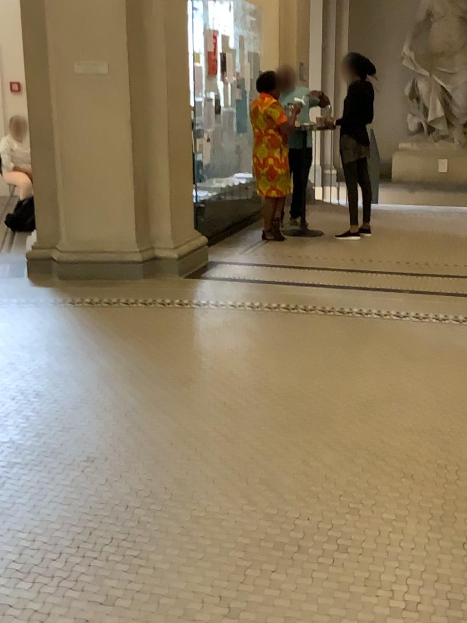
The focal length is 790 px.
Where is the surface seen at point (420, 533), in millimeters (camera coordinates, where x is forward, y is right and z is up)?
(2566, 610, -724)

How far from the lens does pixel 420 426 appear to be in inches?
133

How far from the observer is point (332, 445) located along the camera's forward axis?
10.6ft

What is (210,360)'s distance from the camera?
426 centimetres

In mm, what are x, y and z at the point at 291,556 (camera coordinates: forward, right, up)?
(2461, 180, -757)

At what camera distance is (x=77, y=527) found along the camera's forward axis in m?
2.65

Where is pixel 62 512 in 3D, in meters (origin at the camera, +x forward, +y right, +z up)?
(2.75, -0.58, -0.68)

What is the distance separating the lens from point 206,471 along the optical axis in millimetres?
3021

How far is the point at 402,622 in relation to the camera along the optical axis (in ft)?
7.03

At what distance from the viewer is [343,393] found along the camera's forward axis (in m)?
3.77

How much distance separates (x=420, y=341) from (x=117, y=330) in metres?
1.80

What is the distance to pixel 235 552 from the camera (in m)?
2.49

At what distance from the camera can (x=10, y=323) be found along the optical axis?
494cm
